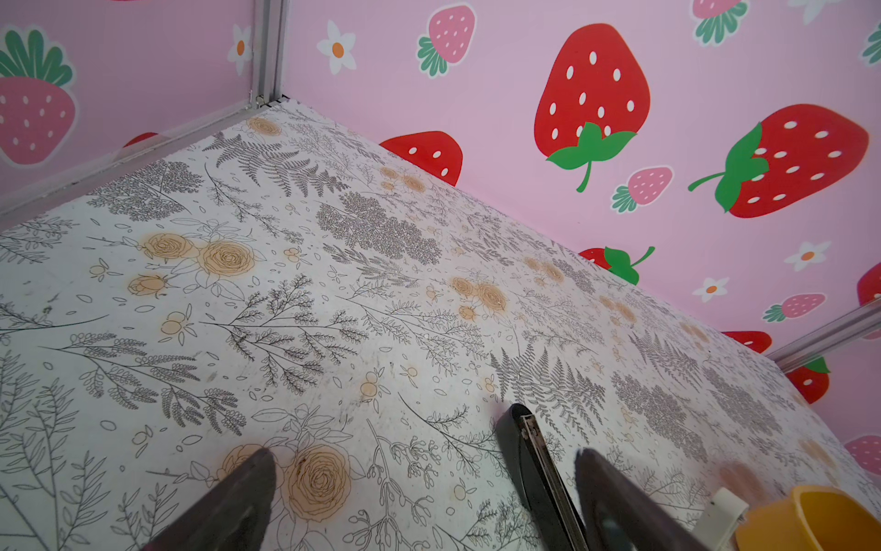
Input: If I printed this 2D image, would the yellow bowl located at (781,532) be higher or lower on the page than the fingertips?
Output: Lower
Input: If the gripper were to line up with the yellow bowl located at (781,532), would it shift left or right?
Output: Right
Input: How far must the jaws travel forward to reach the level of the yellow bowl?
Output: 84 mm
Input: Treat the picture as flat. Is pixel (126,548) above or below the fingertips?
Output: Below
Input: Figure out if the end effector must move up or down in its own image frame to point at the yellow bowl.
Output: Down
